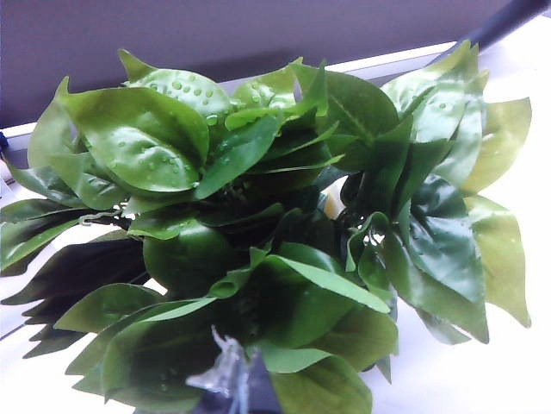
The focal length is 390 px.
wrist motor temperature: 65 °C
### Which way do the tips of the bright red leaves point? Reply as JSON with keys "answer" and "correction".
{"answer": null, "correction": "There are no bright red leaves; the leaves are green, and their tips point in various directions."}

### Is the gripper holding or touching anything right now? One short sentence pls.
I can't tell for sure, since the gripper tip at the bottom overlaps the leaves in view but no grasp is visible.

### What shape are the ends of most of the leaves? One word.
Pointed

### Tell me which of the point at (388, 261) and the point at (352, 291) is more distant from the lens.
The point at (388, 261)

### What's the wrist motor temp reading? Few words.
65 °C

